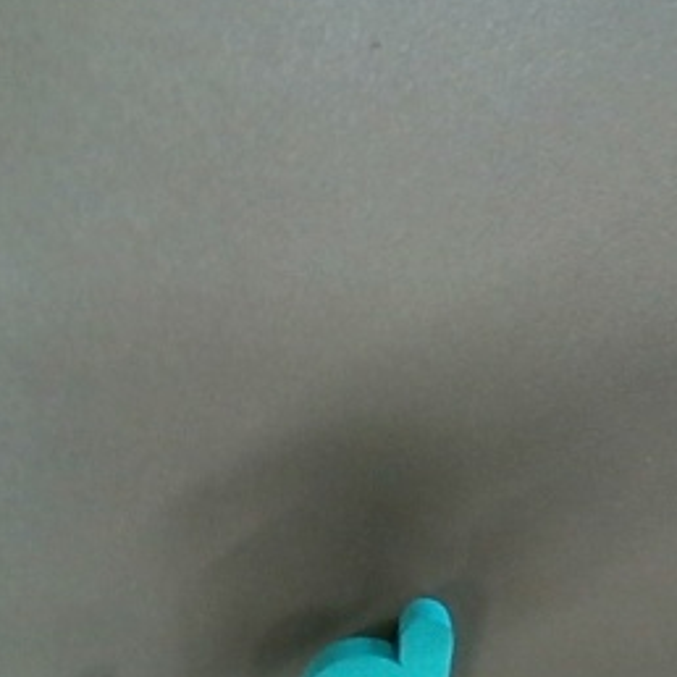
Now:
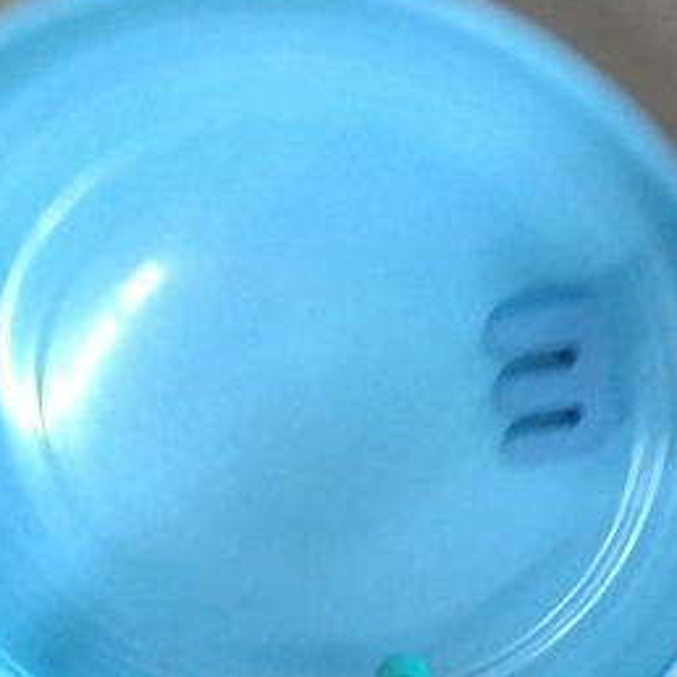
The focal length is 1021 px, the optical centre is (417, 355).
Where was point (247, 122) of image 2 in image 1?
out of view
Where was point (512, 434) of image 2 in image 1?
out of view
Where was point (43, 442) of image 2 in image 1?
out of view
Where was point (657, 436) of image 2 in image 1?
out of view
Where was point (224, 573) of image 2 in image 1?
out of view
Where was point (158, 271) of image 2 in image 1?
out of view
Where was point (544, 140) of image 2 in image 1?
out of view
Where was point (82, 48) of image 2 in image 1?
out of view
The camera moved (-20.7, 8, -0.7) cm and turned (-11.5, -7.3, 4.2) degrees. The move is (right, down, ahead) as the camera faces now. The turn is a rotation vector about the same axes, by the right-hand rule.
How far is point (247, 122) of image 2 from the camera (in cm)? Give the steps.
Match in image 1: out of view, so can't triangulate
Depth by eye ≈ 20.3 cm
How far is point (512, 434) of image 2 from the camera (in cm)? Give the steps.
Match in image 1: out of view, so can't triangulate
Depth by eye ≈ 22.2 cm
